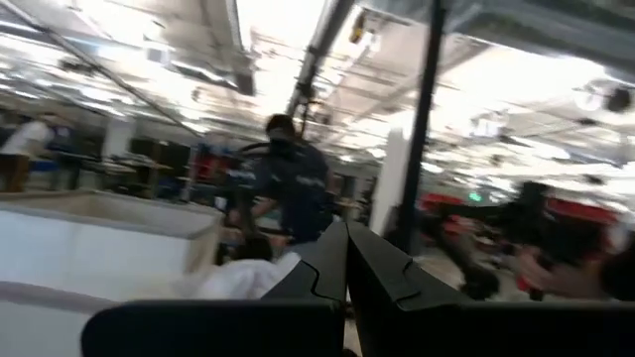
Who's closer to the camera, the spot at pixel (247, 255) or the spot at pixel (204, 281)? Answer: The spot at pixel (204, 281)
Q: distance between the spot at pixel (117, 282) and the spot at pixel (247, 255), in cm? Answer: ~31.4 centimetres
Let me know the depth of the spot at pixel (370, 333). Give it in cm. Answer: ~7.4 centimetres
